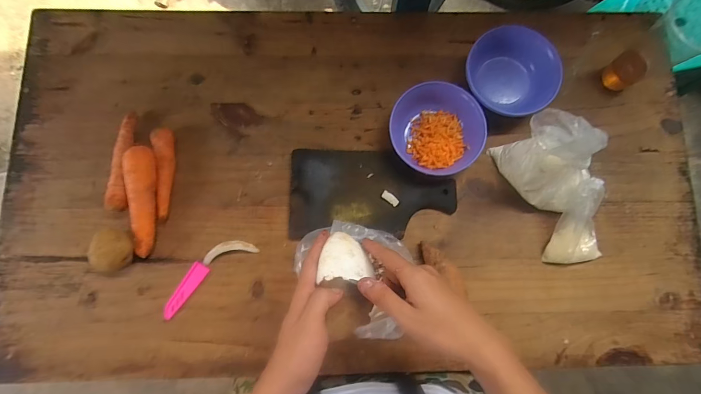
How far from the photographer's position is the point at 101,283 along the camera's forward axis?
553 millimetres

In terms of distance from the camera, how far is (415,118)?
0.594m

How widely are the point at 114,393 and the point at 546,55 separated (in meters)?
1.758

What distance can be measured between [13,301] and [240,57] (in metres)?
0.519

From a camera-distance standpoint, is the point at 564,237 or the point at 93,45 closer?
the point at 564,237

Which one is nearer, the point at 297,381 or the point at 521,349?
the point at 297,381

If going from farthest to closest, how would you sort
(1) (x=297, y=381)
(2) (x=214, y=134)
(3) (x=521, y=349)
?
1. (2) (x=214, y=134)
2. (3) (x=521, y=349)
3. (1) (x=297, y=381)

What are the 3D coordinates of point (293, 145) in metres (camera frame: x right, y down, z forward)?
(-0.094, -0.087, 0.589)

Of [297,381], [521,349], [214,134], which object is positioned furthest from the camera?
[214,134]

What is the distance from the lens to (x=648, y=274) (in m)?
0.566

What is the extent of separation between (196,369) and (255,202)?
26.2cm

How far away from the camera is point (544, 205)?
55.0 cm

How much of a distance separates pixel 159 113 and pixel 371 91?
14.14 inches

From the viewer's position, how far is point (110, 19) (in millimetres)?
648

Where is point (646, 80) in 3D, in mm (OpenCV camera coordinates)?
(550, -217, 628)

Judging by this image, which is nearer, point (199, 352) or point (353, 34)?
point (199, 352)

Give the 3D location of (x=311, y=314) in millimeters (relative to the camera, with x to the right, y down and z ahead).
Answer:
(-37, 111, 334)

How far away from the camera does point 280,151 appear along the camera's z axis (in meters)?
0.588

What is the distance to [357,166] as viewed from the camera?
22.42 inches

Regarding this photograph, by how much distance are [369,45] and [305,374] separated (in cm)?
54.0

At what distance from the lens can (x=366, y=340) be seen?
529 mm

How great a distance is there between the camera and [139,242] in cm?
53.2

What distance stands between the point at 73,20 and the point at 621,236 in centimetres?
103.0
